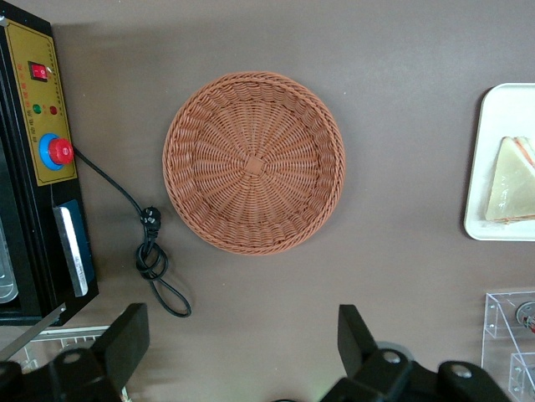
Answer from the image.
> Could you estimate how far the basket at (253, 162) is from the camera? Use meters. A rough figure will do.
Maybe 0.55m.
